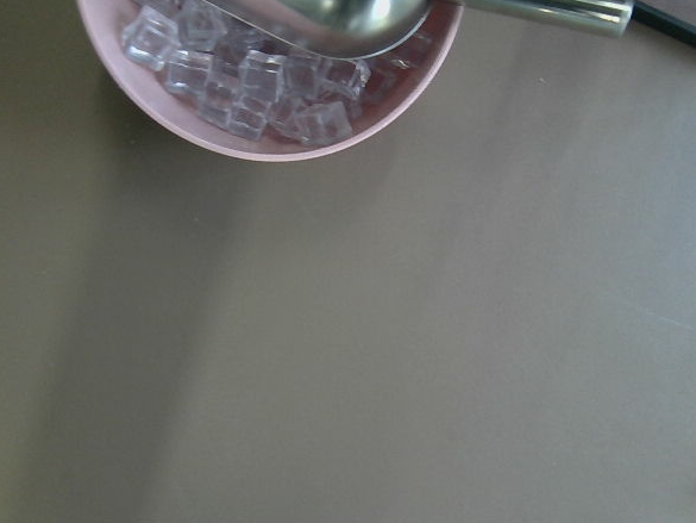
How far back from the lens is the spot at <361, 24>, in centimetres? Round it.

I'd say 29cm.

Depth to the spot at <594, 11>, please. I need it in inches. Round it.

It's about 10in away.

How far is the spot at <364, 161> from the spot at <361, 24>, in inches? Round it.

That's roughly 4in.

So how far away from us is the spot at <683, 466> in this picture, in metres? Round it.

Roughly 0.42m from the viewpoint.

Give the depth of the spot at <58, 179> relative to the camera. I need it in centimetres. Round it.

It's roughly 38cm from the lens.

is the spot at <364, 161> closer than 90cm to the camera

yes

